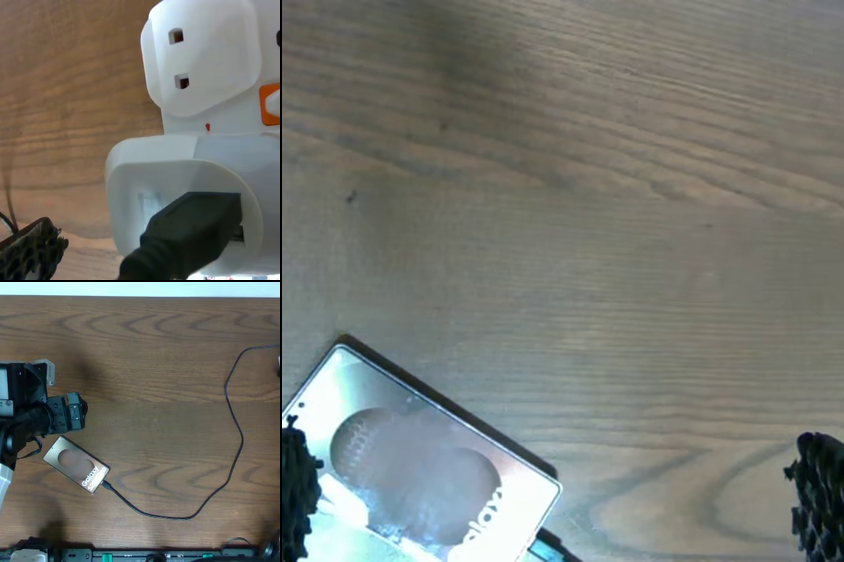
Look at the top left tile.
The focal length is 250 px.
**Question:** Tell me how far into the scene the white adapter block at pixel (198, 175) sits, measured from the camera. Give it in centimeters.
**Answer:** Approx. 7.3 cm.

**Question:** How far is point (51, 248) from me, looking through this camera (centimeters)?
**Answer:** Approx. 9.2 cm.

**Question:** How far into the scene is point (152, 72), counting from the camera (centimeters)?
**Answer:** Approx. 10.8 cm.

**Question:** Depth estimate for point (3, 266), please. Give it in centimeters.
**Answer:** Approx. 7.0 cm.

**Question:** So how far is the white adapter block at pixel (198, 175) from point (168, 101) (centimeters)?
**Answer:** Approx. 4.4 cm.

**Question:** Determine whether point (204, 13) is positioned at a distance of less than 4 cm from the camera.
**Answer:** No.

